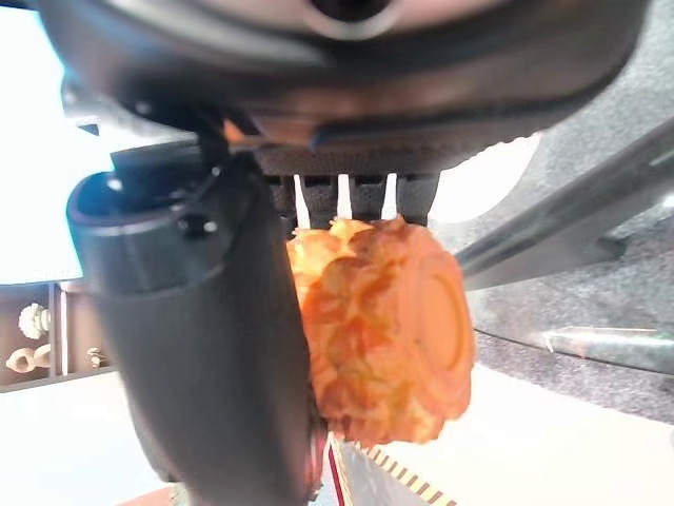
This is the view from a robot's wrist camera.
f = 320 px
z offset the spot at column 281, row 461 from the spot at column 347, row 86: 3.1cm
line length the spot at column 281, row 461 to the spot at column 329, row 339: 3.1cm
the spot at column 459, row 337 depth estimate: 10.5cm
